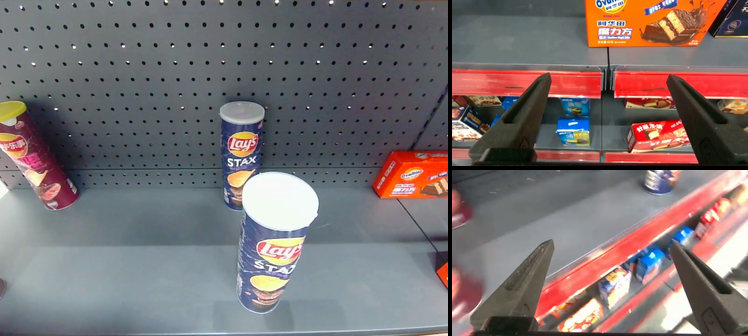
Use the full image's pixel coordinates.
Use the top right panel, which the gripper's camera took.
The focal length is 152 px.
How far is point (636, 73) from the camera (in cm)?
20.8
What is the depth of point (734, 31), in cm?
24.7
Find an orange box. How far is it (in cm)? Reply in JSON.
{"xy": [646, 23], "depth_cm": 20.7}
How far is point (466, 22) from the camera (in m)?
0.284
